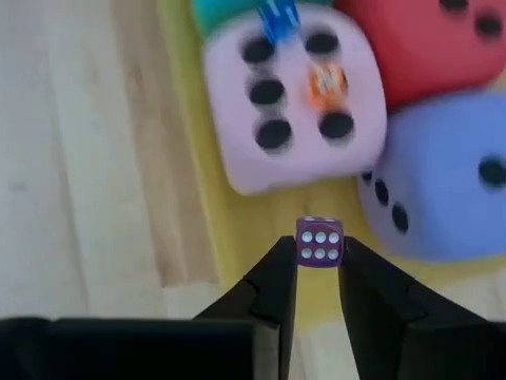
The tiny purple die located at [318, 230] less wide than 0.03 m?
[1] No
[2] Yes
-> [2] Yes
Let me know the depth of the tiny purple die located at [318, 230].
[1] 0.05 m
[2] 0.10 m
-> [2] 0.10 m
